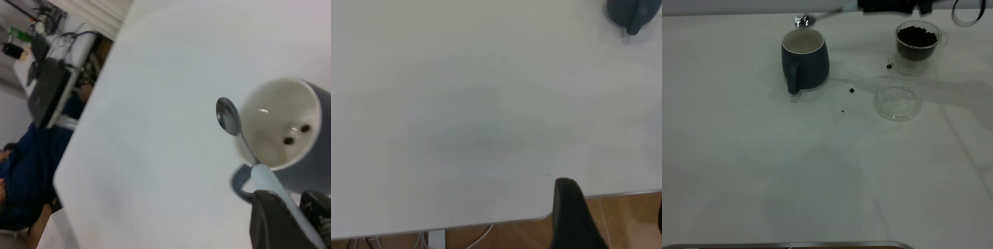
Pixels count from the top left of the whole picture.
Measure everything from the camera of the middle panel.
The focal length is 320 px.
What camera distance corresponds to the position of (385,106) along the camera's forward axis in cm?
51.6

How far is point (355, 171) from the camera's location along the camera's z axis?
0.47 metres

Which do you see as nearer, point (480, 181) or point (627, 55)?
point (480, 181)

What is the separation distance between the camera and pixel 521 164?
1.562 feet

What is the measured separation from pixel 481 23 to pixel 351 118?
0.919ft

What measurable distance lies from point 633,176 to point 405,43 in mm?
437

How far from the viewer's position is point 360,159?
1.567ft

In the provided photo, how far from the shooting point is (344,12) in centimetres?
59.7

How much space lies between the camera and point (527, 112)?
513 millimetres

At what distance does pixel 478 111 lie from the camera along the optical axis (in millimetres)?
513

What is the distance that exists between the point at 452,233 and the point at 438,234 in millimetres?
60

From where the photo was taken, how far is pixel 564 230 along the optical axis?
0.10 m

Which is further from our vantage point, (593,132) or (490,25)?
(490,25)

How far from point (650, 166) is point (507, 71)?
271 millimetres

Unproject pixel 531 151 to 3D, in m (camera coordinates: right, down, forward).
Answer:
(0.049, 0.036, 0.485)

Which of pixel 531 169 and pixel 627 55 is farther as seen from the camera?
pixel 627 55

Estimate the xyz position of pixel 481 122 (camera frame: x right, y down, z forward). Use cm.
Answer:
(-3.0, -1.0, 50.5)
